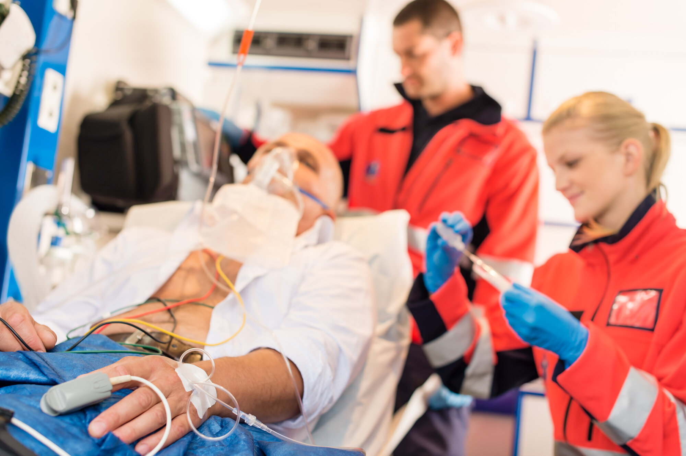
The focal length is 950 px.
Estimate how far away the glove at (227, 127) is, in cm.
245.0
